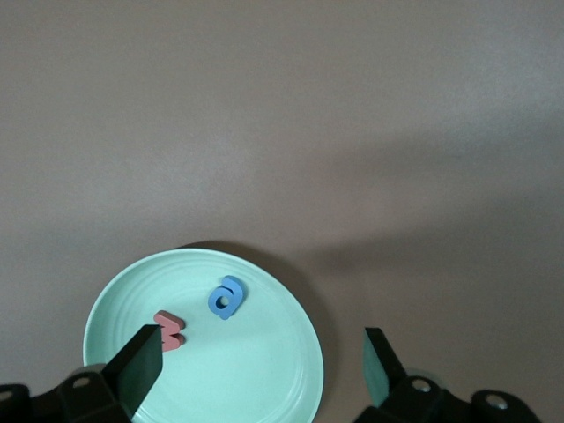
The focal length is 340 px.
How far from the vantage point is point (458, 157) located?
25.9 cm

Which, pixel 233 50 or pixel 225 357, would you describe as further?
pixel 225 357

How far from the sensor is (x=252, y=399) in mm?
297

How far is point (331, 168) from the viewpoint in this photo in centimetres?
27.0

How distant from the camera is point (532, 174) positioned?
0.840 feet

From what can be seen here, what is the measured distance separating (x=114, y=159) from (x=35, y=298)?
15.1cm

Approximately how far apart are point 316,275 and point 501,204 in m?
0.154

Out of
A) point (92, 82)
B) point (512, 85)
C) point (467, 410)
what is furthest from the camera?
point (92, 82)

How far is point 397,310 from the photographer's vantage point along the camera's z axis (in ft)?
0.918

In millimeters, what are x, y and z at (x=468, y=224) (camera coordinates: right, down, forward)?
(143, 7, 265)

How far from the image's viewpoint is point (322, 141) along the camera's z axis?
267 millimetres

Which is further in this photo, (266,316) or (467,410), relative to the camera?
(266,316)

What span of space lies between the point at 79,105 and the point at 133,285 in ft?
0.513

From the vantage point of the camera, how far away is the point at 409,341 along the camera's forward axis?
0.926 feet

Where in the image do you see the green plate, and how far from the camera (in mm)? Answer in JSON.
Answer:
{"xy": [291, 389], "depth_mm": 289}

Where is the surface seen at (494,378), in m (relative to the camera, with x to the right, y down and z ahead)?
(0.174, 0.135, 0.280)

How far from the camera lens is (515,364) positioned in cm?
27.7

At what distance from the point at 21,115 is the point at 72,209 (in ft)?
0.291
